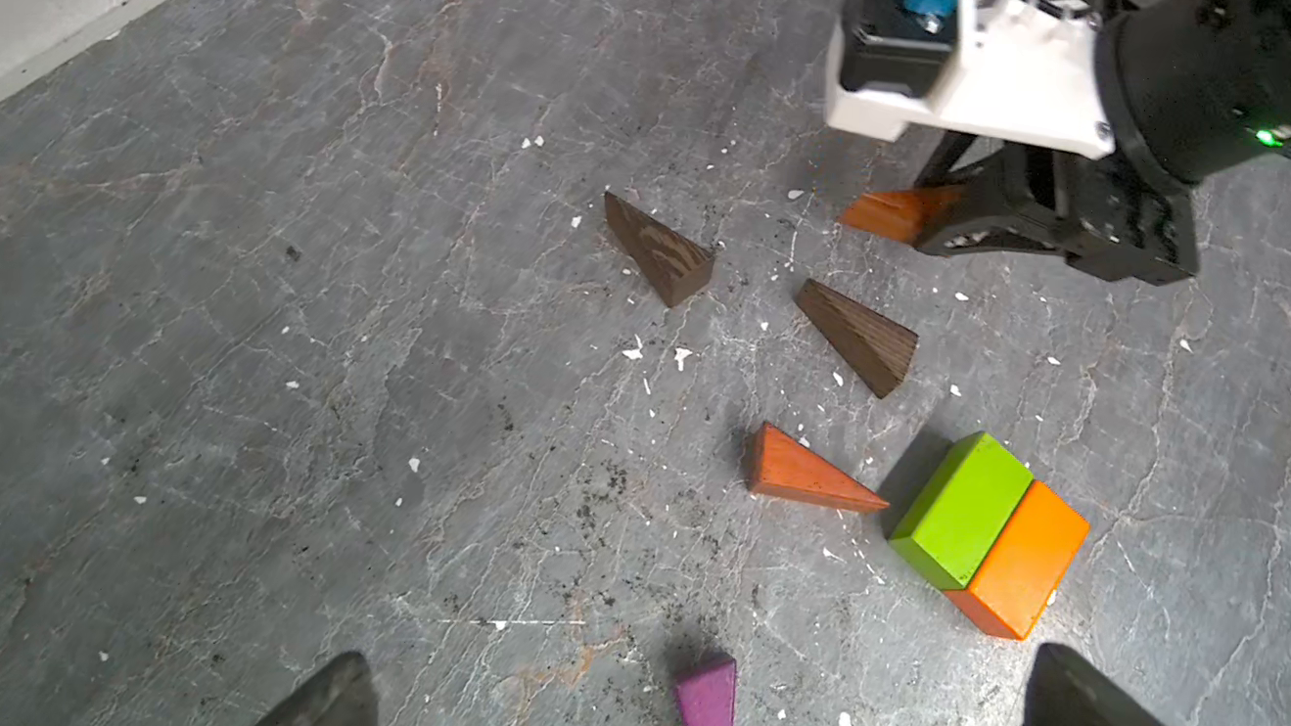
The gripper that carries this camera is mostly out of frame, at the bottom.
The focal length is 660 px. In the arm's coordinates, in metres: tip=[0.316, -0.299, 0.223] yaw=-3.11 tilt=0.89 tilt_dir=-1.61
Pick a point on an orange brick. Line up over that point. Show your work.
Orange brick: pixel (1038, 542)
Where the gripper would land: (659, 653)
Gap right in the picture ≈ 0.162 m
Gap up in the picture ≈ 0.041 m
Picture right, in the arm's axes = (cos(yaw), sin(yaw)) = (cos(-3.11), sin(-3.11)) = (-1.000, -0.032)
Picture up, in the arm's axes = (-sin(yaw), cos(yaw)) = (0.032, -1.000)
Move = gap right × picture right + gap up × picture up = 0.162 × (-1.000, -0.032) + 0.041 × (0.032, -1.000) = (-0.161, -0.046) m
New position = tip + move = (0.316, -0.299) + (-0.161, -0.046) = (0.155, -0.345) m
Distance to move = √((-0.161)² + (-0.046)²) = 0.167 m
Lined up before moving (within 0.02 m)? 0.167 ≥ 0.02, so no
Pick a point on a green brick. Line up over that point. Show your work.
Green brick: pixel (953, 522)
Where the gripper would land: (659, 653)
Gap right in the picture ≈ 0.126 m
Gap up in the picture ≈ 0.048 m
Picture right, in the arm's axes = (cos(yaw), sin(yaw)) = (cos(-3.11), sin(-3.11)) = (-1.000, -0.032)
Picture up, in the arm's axes = (-sin(yaw), cos(yaw)) = (0.032, -1.000)
Move = gap right × picture right + gap up × picture up = 0.126 × (-1.000, -0.032) + 0.048 × (0.032, -1.000) = (-0.124, -0.052) m
New position = tip + move = (0.316, -0.299) + (-0.124, -0.052) = (0.192, -0.351) m
Distance to move = √((-0.124)² + (-0.052)²) = 0.134 m
Lined up before moving (within 0.02 m)? 0.134 ≥ 0.02, so no
